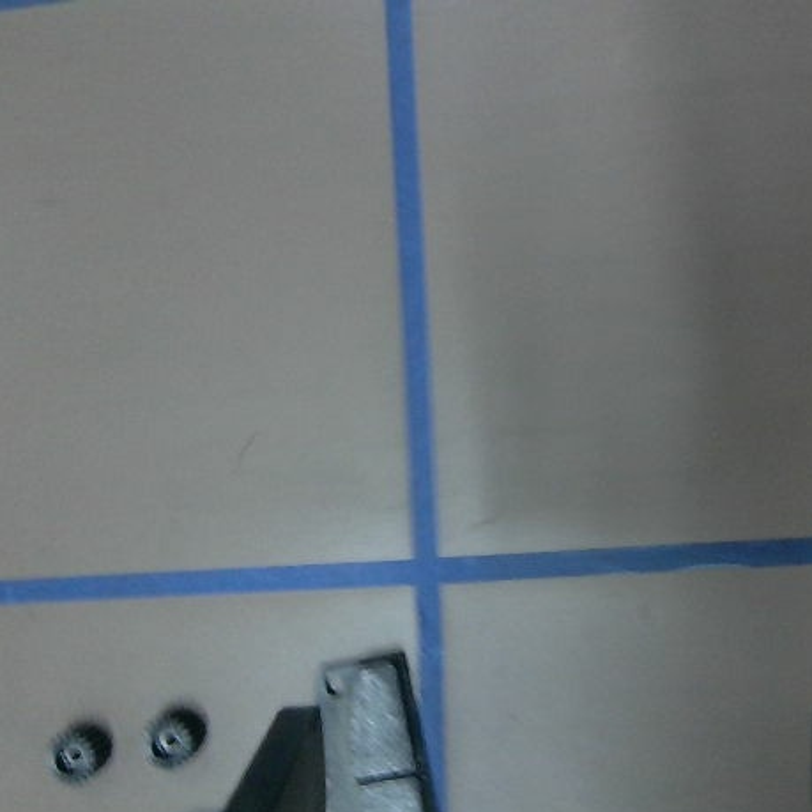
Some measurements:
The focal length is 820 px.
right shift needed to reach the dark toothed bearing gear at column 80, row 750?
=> No.
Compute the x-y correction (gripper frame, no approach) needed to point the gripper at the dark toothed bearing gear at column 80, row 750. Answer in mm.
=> Go 179 millimetres left and 88 millimetres down.
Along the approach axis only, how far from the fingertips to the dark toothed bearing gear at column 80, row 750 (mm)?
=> 152 millimetres along the approach axis.
